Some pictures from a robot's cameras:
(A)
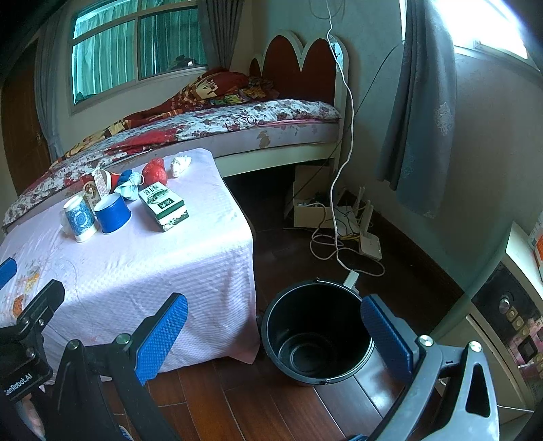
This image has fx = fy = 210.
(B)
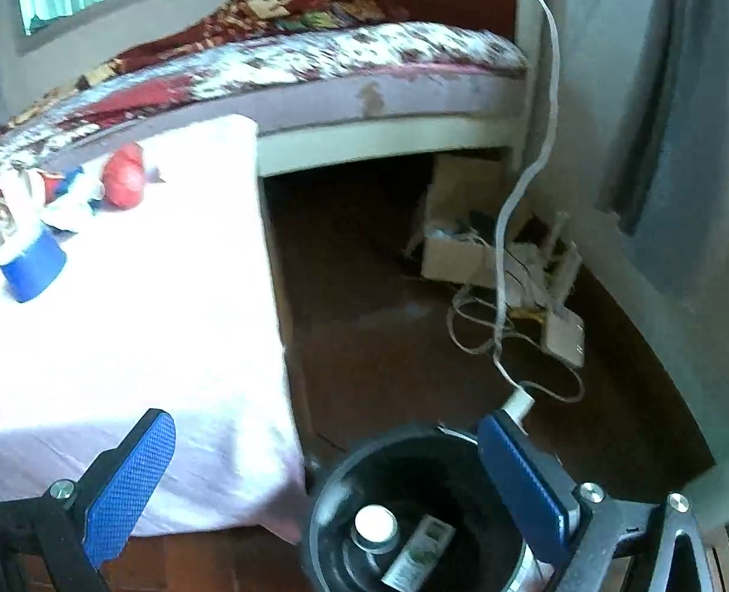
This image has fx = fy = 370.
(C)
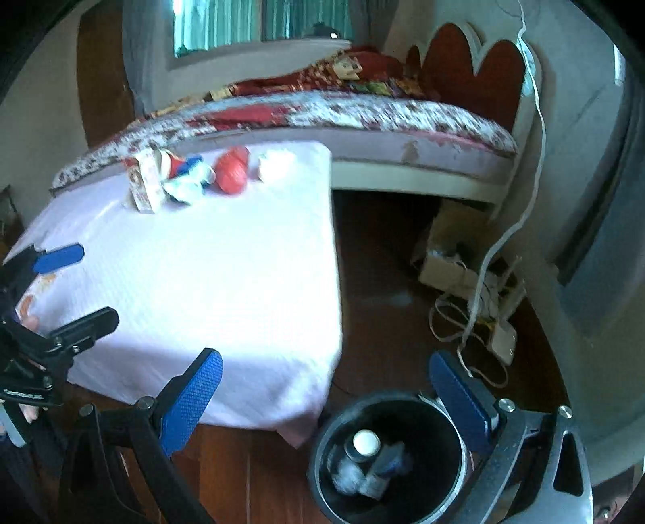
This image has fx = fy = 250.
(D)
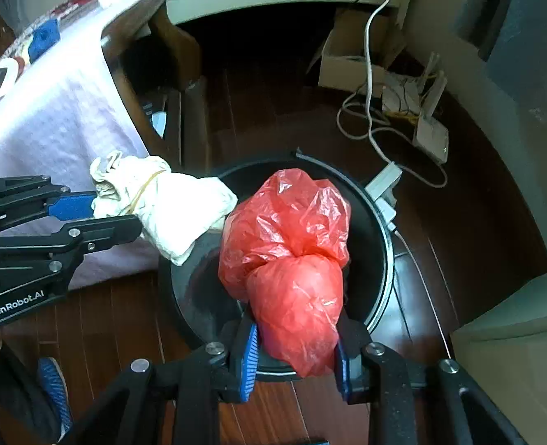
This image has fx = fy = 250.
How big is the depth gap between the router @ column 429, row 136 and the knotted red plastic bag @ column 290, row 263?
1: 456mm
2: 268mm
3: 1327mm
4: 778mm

1

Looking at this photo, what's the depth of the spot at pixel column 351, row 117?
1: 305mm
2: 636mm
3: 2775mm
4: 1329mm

2

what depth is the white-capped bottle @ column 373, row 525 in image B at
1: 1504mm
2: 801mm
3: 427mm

3

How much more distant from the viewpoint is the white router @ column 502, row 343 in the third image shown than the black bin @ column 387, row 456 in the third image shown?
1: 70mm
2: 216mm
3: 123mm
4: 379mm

2

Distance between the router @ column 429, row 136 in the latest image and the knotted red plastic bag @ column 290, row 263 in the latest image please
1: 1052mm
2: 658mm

2

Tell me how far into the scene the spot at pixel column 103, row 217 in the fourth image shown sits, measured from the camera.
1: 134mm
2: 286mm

1

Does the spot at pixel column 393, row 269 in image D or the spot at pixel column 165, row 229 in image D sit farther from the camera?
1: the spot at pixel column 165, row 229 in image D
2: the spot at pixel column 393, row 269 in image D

2

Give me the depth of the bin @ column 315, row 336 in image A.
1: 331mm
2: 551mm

2

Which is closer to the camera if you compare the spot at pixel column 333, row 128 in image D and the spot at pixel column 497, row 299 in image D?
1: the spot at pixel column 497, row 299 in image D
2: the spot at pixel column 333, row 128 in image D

1

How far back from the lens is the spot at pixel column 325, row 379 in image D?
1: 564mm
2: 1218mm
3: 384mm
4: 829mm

3

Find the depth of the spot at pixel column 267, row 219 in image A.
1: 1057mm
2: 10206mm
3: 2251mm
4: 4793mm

1

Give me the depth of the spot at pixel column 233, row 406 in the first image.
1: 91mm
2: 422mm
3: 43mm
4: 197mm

2

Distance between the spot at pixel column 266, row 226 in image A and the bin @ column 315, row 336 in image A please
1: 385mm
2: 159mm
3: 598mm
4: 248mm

3

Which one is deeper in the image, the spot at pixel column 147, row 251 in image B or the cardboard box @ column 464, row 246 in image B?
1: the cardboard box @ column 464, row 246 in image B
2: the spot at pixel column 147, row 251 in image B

1

